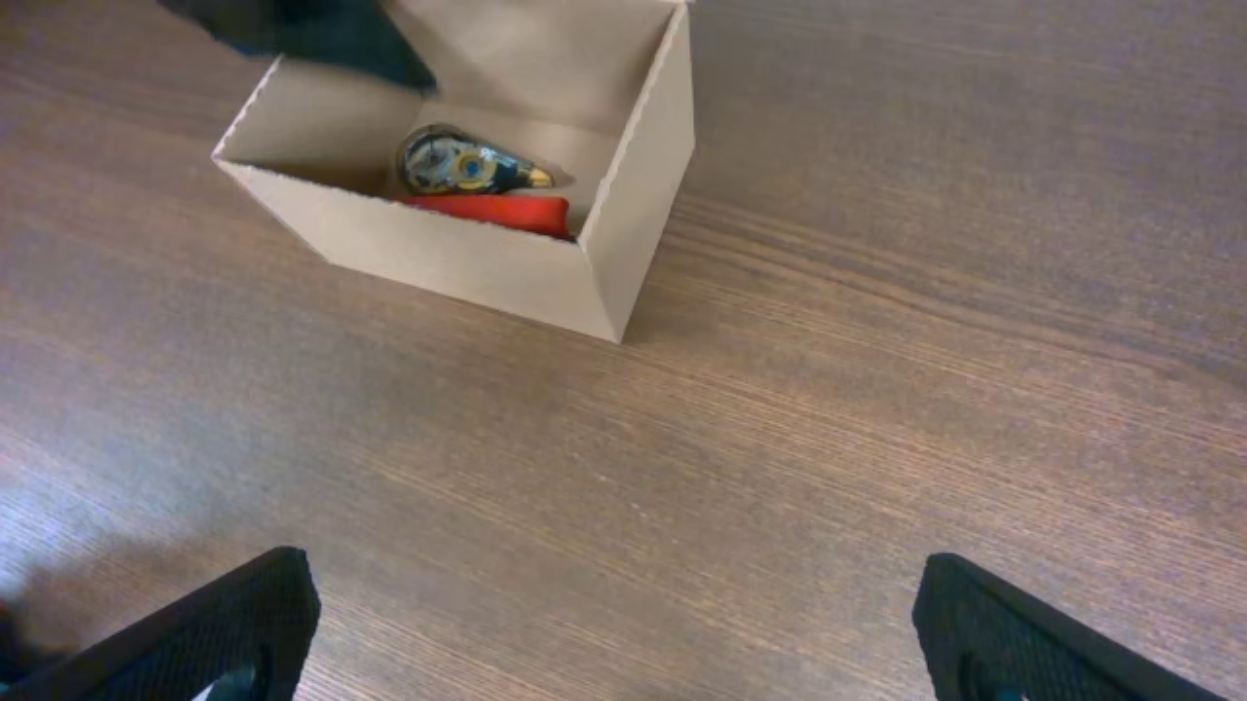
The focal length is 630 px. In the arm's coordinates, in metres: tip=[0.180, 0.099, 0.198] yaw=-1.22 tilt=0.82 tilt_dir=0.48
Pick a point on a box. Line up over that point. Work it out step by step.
Box: pixel (566, 76)
Spot straight below the gripper: (682, 595)
Gap right in the image ≈ -0.054 m
Gap up in the image ≈ 0.271 m
Image right, in the arm's axes = (cos(yaw), sin(yaw)) = (cos(-1.22), sin(-1.22)) = (0.344, -0.939)
Image up, in the arm's axes = (-sin(yaw), cos(yaw)) = (0.939, 0.344)
Move = gap right × image right + gap up × image up = -0.054 × (0.344, -0.939) + 0.271 × (0.939, 0.344) = (0.236, 0.144) m
New position = tip + move = (0.180, 0.099) + (0.236, 0.144) = (0.416, 0.243) m
Distance to move = √(0.236² + 0.144²) = 0.276 m
Lined up before the move (within 0.02 m)? 0.276 ≥ 0.02, so no
